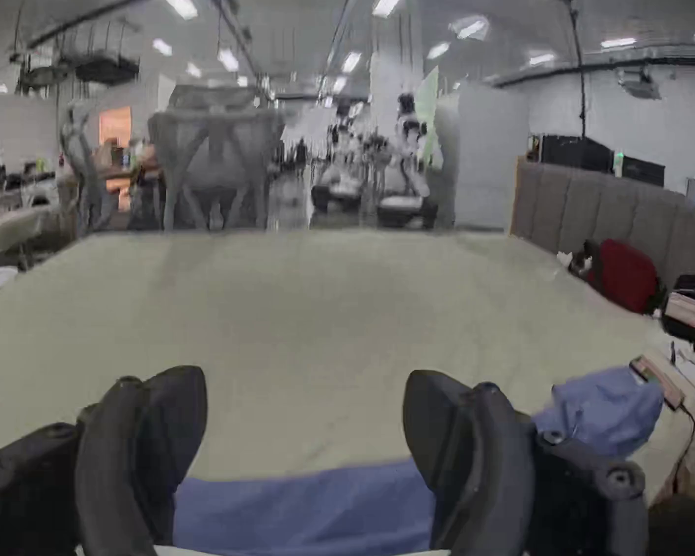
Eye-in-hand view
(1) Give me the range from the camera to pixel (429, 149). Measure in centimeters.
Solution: 342.5 cm.
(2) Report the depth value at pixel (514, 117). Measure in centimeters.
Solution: 264.7 cm.
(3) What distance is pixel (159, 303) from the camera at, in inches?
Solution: 19.1 in.
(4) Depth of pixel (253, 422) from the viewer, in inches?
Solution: 11.3 in.
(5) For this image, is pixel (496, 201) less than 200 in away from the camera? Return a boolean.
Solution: True
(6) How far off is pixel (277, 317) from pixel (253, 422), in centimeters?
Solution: 23.7 cm.
